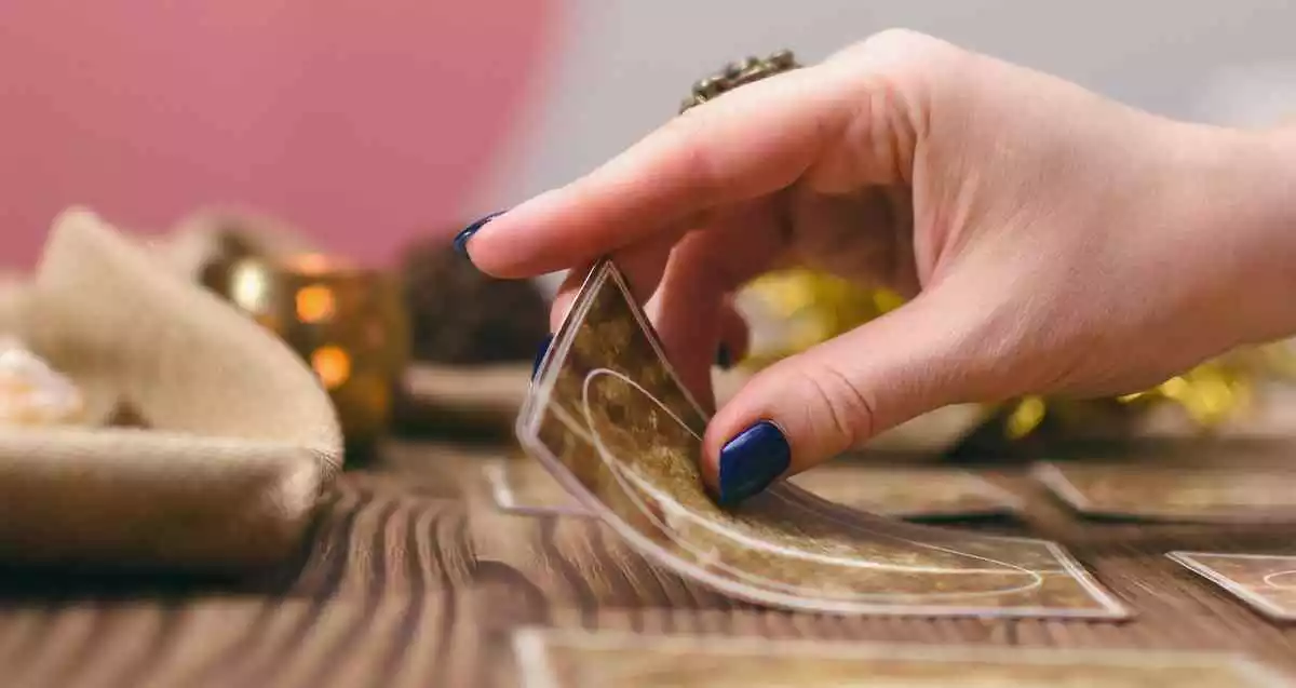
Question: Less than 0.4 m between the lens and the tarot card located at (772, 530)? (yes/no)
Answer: yes

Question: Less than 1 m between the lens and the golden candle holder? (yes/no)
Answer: yes

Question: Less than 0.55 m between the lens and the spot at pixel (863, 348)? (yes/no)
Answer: yes

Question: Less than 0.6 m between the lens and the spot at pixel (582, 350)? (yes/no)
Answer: yes

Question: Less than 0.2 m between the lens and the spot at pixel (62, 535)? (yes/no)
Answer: no

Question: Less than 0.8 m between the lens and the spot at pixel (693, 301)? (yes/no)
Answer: yes

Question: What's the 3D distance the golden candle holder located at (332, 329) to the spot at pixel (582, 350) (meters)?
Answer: 0.151 m

